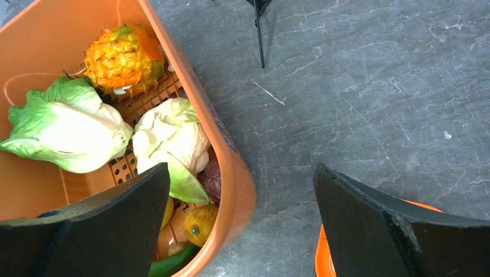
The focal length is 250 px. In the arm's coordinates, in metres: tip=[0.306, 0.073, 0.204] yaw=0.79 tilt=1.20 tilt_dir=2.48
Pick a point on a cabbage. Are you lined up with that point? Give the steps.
Cabbage: pixel (72, 133)
Where the gripper would land if lowered straight down: (285, 193)
Gap right in the image ≈ -0.223 m
Gap up in the image ≈ 0.063 m
Image right, in the arm's axes = (cos(yaw), sin(yaw)) = (cos(0.79), sin(0.79)) = (0.704, 0.710)
Image up, in the arm's axes = (-sin(yaw), cos(yaw)) = (-0.710, 0.704)
Move = gap right × image right + gap up × image up = -0.223 × (0.704, 0.710) + 0.063 × (-0.710, 0.704) = (-0.202, -0.114) m
Target = tip + move = (0.306, 0.073) + (-0.202, -0.114) = (0.104, -0.041) m
Distance to move = √((-0.202)² + (-0.114)²) = 0.232 m
Lined up (within 0.02 m)? 0.232 ≥ 0.02, so no
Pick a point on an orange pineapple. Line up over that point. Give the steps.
Orange pineapple: pixel (125, 60)
Where the gripper would land if lowered straight down: (285, 193)
Gap right in the image ≈ -0.187 m
Gap up in the image ≈ 0.168 m
Image right, in the arm's axes = (cos(yaw), sin(yaw)) = (cos(0.79), sin(0.79)) = (0.704, 0.710)
Image up, in the arm's axes = (-sin(yaw), cos(yaw)) = (-0.710, 0.704)
Move = gap right × image right + gap up × image up = -0.187 × (0.704, 0.710) + 0.168 × (-0.710, 0.704) = (-0.251, -0.014) m
Target = tip + move = (0.306, 0.073) + (-0.251, -0.014) = (0.055, 0.059) m
Distance to move = √((-0.251)² + (-0.014)²) = 0.251 m
Already lined up (within 0.02 m)? 0.251 ≥ 0.02, so no
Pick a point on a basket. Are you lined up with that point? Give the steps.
Basket: pixel (58, 24)
Where the gripper would land if lowered straight down: (285, 193)
Gap right in the image ≈ -0.284 m
Gap up in the image ≈ 0.227 m
Image right, in the arm's axes = (cos(yaw), sin(yaw)) = (cos(0.79), sin(0.79)) = (0.704, 0.710)
Image up, in the arm's axes = (-sin(yaw), cos(yaw)) = (-0.710, 0.704)
Move = gap right × image right + gap up × image up = -0.284 × (0.704, 0.710) + 0.227 × (-0.710, 0.704) = (-0.361, -0.042) m
Target = tip + move = (0.306, 0.073) + (-0.361, -0.042) = (-0.055, 0.031) m
Distance to move = √((-0.361)² + (-0.042)²) = 0.363 m
Lined up (within 0.02 m)? 0.363 ≥ 0.02, so no
